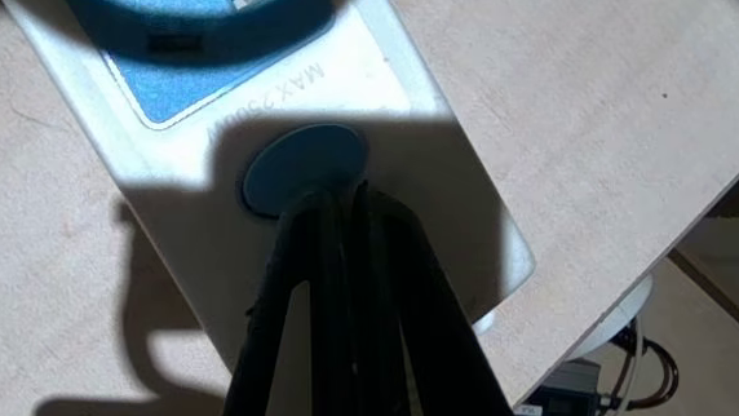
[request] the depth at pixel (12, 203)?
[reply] Around 17.0 cm.
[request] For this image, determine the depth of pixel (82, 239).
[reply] Around 17.4 cm.
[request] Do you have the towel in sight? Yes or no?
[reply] No.
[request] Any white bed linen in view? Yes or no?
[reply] No.
